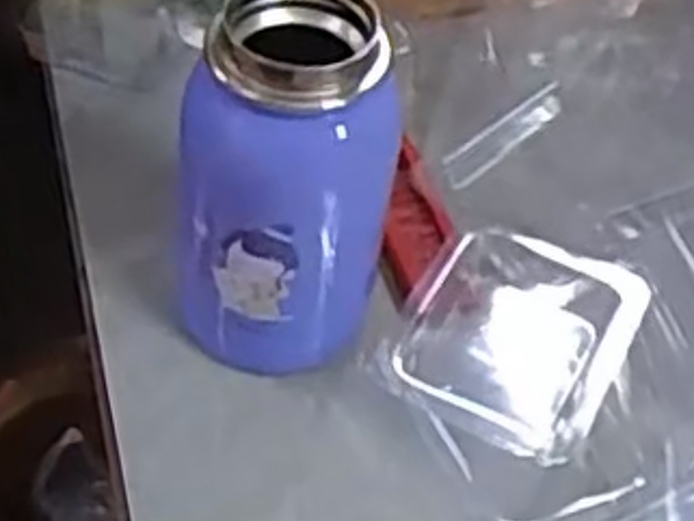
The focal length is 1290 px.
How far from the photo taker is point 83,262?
0.540 meters

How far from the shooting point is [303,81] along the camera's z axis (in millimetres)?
396

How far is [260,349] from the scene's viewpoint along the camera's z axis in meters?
0.483

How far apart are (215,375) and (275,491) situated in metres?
0.055

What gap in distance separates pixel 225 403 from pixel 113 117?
183 mm

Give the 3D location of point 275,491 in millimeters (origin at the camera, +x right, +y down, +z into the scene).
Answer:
(-26, 82, 459)

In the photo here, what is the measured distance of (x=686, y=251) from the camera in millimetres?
520

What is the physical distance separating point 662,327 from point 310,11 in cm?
19.1

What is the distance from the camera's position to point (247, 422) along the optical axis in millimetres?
479

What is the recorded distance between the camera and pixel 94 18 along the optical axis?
25.55 inches

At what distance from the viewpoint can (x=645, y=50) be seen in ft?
1.986

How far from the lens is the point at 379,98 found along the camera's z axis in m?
0.422

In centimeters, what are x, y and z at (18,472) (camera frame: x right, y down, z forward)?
(-20.8, 13.4, 80.6)

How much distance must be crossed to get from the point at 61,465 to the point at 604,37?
0.422 metres

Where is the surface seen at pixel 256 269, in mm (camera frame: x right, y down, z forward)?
(-31, 3, 444)

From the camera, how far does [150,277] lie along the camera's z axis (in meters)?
0.530

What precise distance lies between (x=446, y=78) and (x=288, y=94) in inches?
7.25
